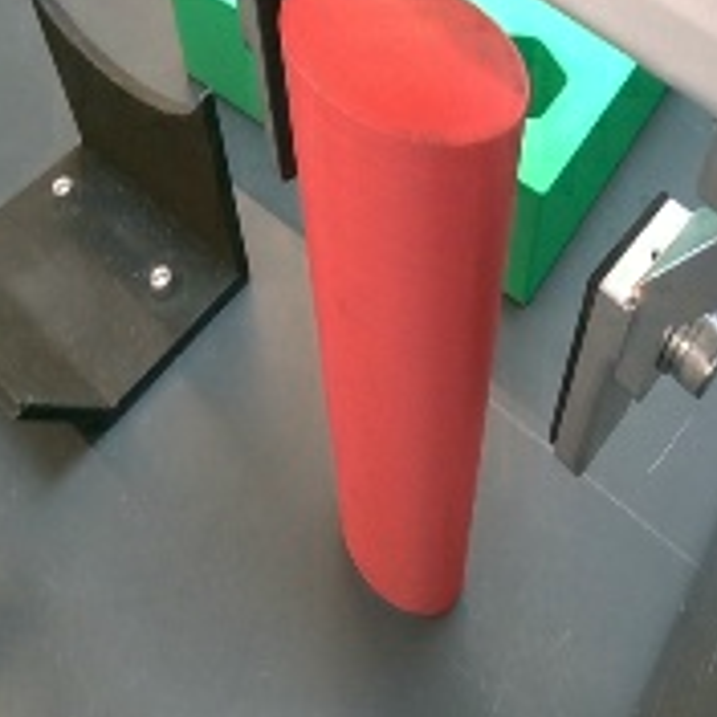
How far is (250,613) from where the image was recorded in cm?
22.4

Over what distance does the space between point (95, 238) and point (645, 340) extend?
0.269 metres

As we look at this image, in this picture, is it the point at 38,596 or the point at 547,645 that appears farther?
the point at 38,596

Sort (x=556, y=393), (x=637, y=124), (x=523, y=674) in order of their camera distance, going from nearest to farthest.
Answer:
(x=523, y=674)
(x=556, y=393)
(x=637, y=124)

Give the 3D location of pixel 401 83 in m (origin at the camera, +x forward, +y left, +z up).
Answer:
(0.110, -0.007, 0.035)

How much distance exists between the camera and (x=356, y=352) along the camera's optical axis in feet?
0.470

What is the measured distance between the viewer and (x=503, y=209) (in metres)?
0.118

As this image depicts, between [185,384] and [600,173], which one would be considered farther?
[600,173]

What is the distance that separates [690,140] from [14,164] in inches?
14.17

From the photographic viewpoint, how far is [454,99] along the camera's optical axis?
107 mm

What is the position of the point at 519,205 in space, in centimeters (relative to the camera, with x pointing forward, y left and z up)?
(25.5, -6.5, 4.6)

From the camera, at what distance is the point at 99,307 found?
28.8 centimetres

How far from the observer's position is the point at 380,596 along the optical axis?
0.223 meters

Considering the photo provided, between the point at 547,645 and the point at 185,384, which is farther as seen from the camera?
the point at 185,384

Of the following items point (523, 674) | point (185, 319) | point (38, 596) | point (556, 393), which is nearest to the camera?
point (523, 674)

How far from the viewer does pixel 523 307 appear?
0.282 metres

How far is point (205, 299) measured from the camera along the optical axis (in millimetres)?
287

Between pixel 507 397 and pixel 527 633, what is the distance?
76 mm

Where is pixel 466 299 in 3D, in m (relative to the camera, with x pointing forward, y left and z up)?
(0.126, -0.022, 0.009)

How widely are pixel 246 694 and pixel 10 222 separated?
215 mm

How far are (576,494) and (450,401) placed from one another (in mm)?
115

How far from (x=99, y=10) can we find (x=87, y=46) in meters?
0.151

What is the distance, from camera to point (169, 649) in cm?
22.0
